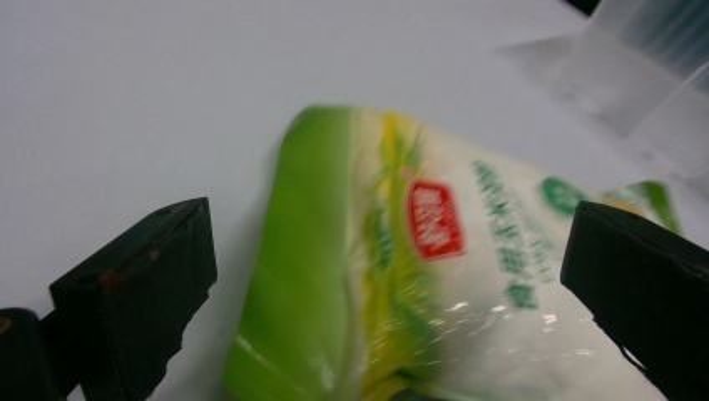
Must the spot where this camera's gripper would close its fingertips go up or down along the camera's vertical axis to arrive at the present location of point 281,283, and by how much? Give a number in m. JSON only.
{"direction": "down", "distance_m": 0.019}

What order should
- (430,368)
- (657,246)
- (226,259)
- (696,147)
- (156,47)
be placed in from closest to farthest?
(657,246) < (430,368) < (226,259) < (156,47) < (696,147)

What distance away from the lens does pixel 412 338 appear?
10.4 cm

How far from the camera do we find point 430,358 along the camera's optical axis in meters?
0.103

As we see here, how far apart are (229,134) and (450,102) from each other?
5.99 inches

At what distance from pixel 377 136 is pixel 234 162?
6.6 cm

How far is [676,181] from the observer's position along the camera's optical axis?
0.268 meters

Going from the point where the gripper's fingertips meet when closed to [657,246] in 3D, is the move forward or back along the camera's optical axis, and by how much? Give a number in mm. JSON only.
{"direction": "back", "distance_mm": 52}

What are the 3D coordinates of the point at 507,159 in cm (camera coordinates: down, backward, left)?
(-2.0, -18.2, -7.8)

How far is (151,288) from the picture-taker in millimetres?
64

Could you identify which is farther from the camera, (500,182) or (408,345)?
(500,182)

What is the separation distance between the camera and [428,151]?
153mm

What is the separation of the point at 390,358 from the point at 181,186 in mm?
108

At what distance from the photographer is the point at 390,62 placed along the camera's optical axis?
0.856 feet

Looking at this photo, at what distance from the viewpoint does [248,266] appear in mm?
137

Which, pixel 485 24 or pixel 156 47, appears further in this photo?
pixel 485 24

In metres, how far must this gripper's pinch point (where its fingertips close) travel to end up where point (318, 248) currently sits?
0.025

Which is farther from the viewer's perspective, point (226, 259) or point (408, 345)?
point (226, 259)

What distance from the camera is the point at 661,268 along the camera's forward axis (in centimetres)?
5.9

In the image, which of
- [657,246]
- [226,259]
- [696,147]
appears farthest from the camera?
[696,147]

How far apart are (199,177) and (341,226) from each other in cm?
7.1

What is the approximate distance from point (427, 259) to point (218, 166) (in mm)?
101

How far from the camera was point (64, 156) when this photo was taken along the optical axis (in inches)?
5.63

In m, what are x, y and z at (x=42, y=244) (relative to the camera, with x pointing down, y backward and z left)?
(0.015, -0.121, 0.104)

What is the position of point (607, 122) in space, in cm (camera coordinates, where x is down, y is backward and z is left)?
(-6.4, -29.7, -21.1)

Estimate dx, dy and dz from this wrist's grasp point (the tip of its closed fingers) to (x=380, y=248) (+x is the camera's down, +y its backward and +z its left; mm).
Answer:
(9, -8, 2)

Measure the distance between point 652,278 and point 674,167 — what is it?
0.292m
